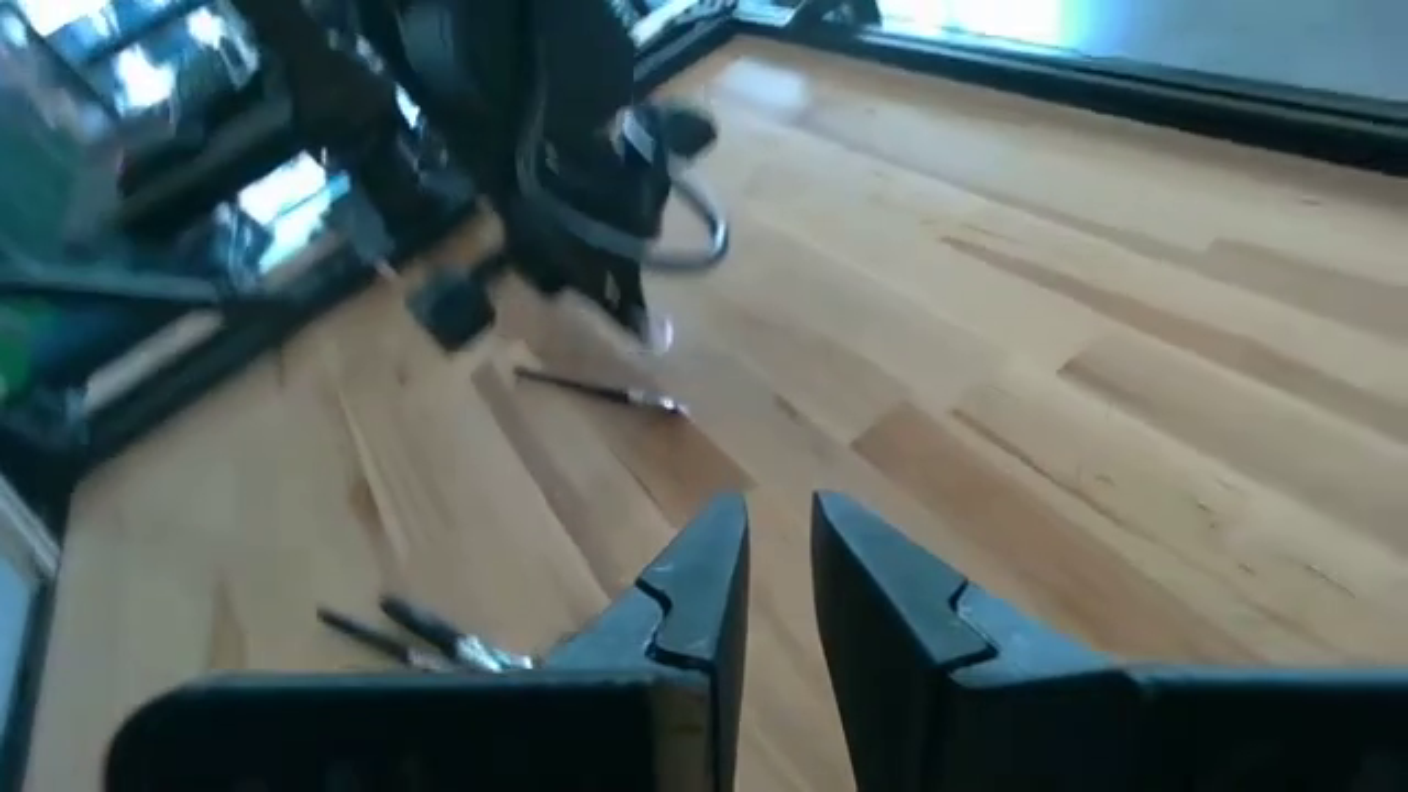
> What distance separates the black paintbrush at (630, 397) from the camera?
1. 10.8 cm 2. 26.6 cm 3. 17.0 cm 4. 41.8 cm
4
